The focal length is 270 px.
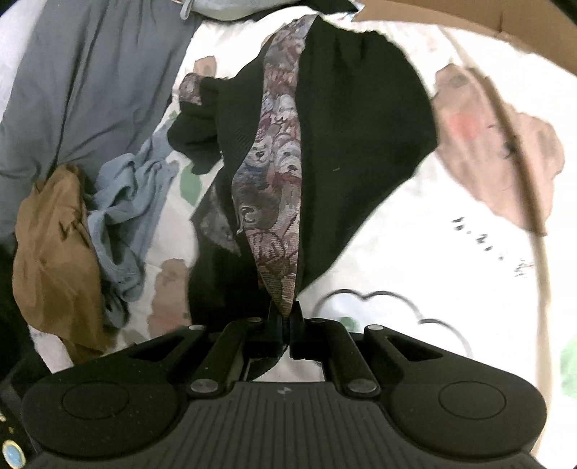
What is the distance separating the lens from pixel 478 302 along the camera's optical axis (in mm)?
194

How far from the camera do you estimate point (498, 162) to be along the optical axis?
205 millimetres

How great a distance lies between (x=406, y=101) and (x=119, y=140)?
0.553m

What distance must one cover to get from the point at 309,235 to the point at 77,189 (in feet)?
1.321

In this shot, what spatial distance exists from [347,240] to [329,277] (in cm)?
4.3

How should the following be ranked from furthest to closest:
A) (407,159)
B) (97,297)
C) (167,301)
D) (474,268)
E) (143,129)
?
(143,129) → (167,301) → (97,297) → (407,159) → (474,268)

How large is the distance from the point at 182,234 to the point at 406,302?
0.325m

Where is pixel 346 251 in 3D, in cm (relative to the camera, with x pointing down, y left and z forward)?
(1.0, -6.3, 27.2)

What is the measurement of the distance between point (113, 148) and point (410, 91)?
56.8 cm

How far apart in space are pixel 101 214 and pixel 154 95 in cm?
31.1

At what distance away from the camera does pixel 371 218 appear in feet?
0.876

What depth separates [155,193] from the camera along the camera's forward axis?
41.4 centimetres

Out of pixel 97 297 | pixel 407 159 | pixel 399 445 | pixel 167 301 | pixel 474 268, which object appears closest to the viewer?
pixel 399 445

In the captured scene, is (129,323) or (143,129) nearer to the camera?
(129,323)

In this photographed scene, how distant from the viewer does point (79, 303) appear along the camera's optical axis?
296 mm

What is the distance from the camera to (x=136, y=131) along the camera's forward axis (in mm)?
487

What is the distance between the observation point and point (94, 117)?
414 mm

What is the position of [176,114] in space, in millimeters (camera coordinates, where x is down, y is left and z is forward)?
(-267, 229, 477)

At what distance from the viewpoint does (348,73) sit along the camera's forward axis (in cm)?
26.6

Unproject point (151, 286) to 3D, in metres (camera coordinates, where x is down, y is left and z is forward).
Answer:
(0.077, 0.231, 0.411)

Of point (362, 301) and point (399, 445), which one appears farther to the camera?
point (362, 301)

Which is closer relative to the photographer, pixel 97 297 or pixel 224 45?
pixel 97 297

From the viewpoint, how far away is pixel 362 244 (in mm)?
266
